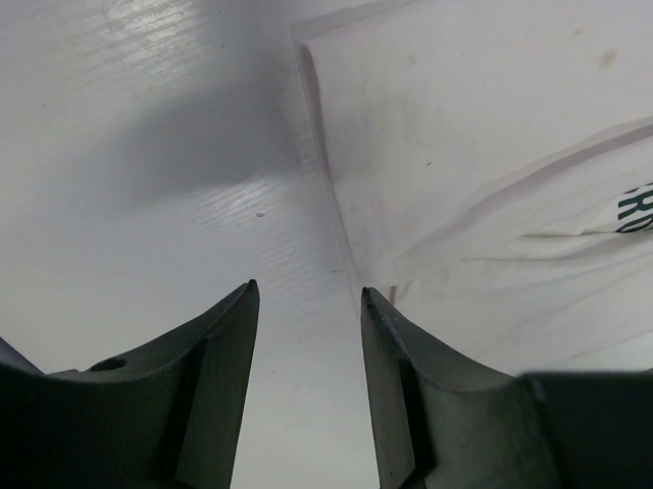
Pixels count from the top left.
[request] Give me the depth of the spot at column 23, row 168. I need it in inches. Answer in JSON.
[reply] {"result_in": 7}
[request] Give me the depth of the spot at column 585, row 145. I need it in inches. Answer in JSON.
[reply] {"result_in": 9}
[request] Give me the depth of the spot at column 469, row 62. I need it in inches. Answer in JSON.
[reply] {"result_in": 7}
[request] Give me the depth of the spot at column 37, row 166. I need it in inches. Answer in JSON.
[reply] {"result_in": 7}
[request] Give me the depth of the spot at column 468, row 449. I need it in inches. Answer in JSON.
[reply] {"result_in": 2}
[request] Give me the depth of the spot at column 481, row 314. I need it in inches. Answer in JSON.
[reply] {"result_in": 11}
